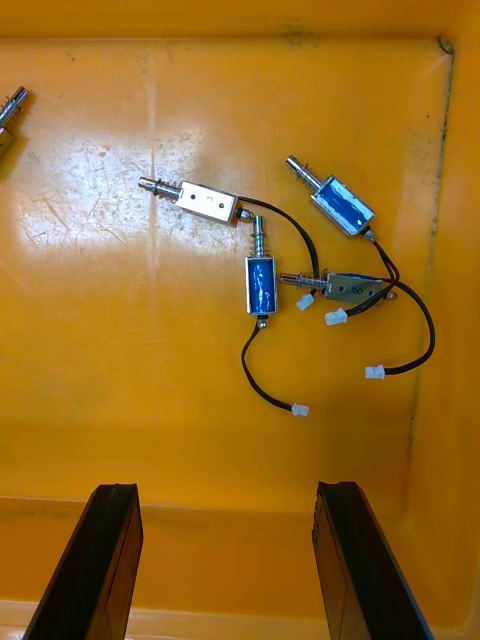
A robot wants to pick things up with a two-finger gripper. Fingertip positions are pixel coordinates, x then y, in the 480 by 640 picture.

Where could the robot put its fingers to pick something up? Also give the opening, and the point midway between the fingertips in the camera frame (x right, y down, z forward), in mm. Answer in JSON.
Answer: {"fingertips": [[230, 285], [380, 211]], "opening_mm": 88, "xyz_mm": [39, -33, 210]}

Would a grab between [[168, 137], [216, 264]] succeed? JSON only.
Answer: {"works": true}

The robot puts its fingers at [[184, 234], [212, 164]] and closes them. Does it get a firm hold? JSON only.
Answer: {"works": true}

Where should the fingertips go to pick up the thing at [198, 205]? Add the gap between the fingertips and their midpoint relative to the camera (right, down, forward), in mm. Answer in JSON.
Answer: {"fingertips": [[178, 229], [198, 163]], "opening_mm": 36, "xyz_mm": [-22, -60, 209]}

